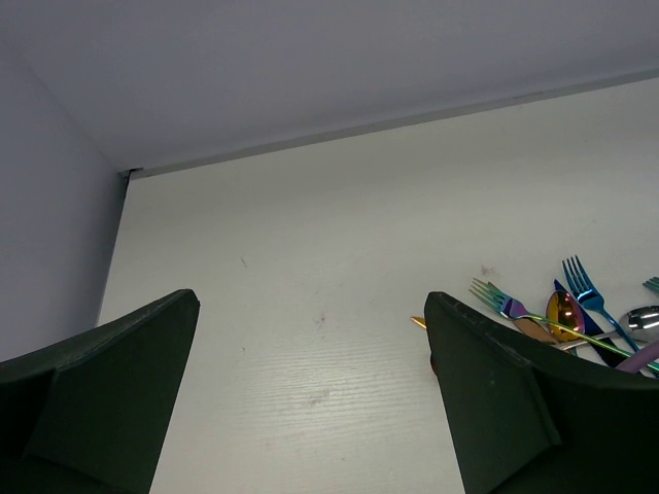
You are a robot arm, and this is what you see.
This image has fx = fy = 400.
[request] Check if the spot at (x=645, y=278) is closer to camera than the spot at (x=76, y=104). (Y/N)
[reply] Y.
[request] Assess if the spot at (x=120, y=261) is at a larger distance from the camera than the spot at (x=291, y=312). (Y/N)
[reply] Y.
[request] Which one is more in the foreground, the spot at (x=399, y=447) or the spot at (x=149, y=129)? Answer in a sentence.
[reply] From the camera's viewpoint, the closer of the spot at (x=399, y=447) and the spot at (x=149, y=129) is the spot at (x=399, y=447).
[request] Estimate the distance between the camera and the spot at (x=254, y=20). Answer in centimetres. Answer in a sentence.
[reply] Looking through the camera, the spot at (x=254, y=20) is about 49.7 cm away.
